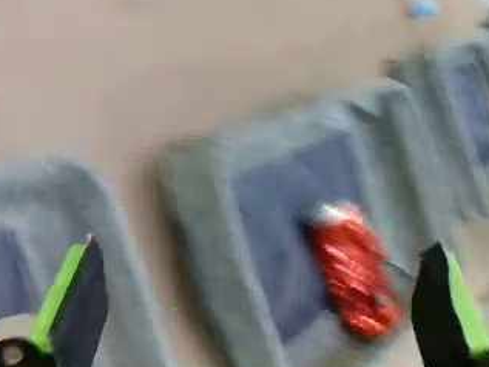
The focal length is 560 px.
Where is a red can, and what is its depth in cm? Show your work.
Position in the image: (347, 250)
Edge pixels: (325, 279), (386, 257)
Size in pixels = sqrt((386 - 325)**2 + (279 - 257)**2) = 65 px
True size ~ 6.1 cm
Depth = focal length * true size / size in pixels = 560 * 6.1 / 65 = 52.6 cm
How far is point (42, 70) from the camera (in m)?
0.39
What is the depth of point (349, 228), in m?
0.48
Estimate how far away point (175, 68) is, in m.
0.47
